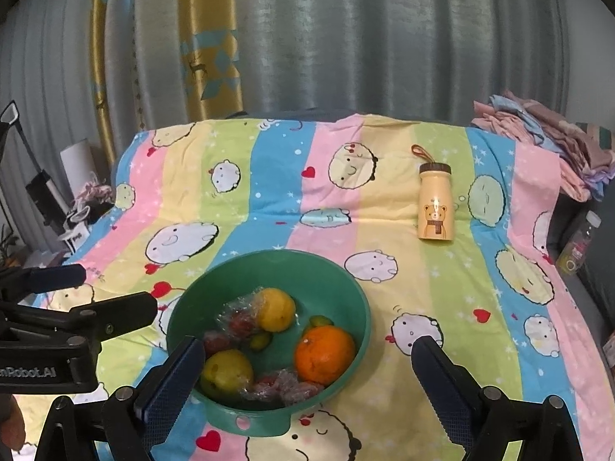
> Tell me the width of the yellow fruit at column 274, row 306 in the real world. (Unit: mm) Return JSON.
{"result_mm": 45}
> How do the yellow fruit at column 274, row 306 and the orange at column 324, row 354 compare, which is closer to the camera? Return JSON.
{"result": "orange"}
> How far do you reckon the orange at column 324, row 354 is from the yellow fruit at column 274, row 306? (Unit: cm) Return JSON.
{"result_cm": 8.8}
